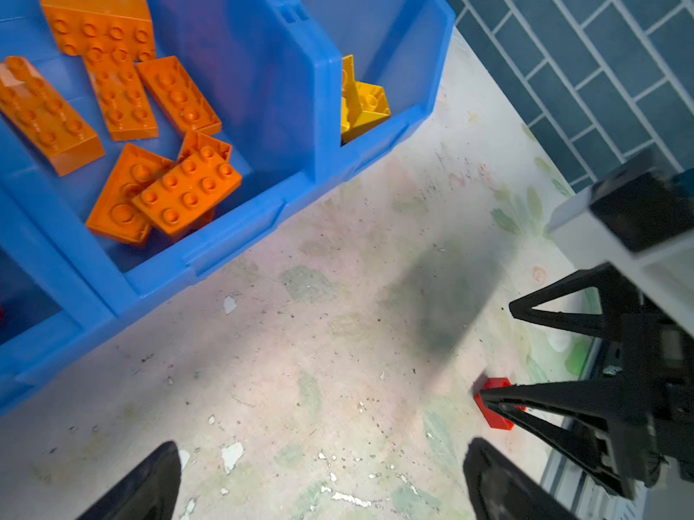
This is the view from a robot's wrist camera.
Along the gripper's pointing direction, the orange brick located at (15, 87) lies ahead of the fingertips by 5.8 inches.
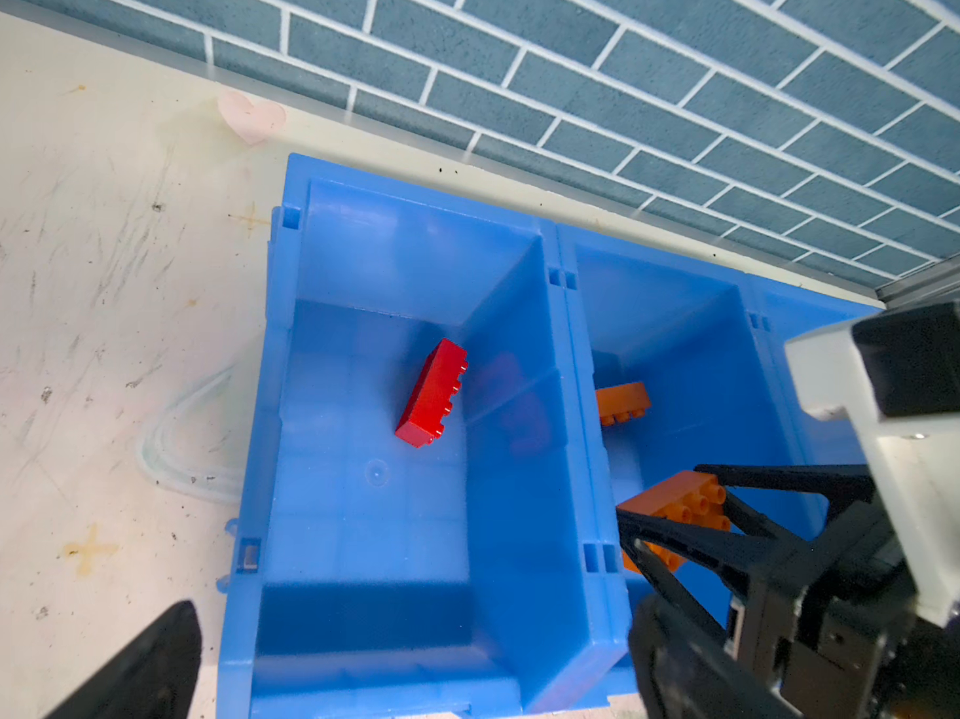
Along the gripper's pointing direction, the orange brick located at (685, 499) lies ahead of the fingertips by 4.1 inches.
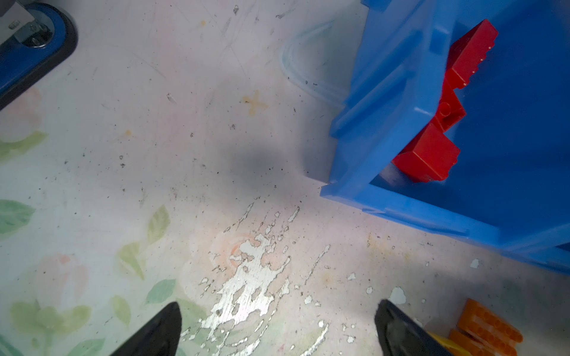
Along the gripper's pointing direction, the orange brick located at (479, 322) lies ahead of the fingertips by 2.5 inches.
